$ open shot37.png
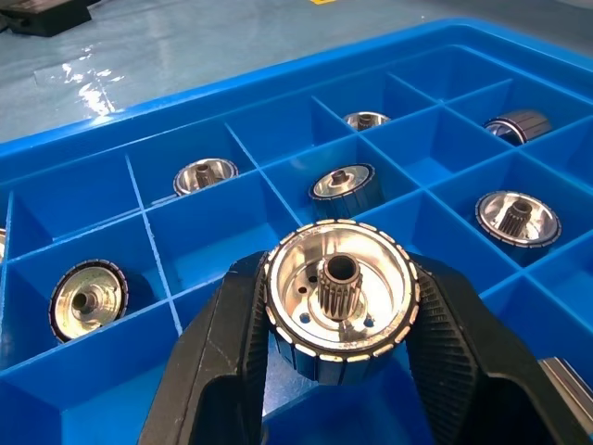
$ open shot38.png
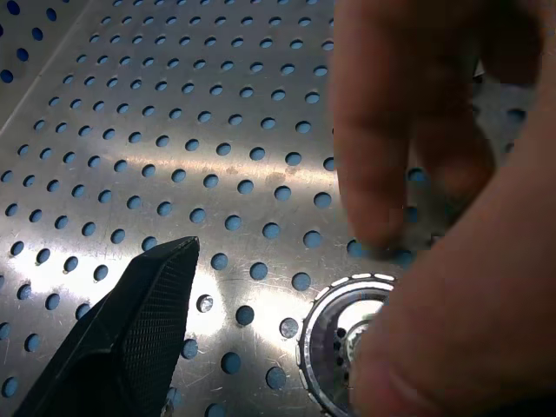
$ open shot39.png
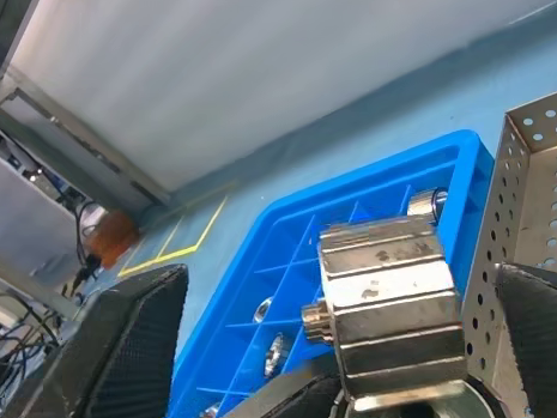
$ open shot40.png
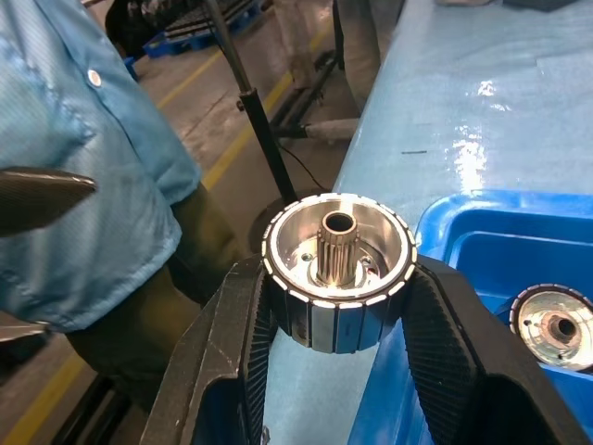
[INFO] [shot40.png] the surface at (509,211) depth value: 5.7 inches
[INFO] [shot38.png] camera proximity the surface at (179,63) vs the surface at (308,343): the surface at (308,343)
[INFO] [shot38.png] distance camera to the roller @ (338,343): 4.3 inches
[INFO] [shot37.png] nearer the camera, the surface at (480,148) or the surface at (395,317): the surface at (395,317)
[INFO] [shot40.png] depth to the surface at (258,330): 2.8 inches
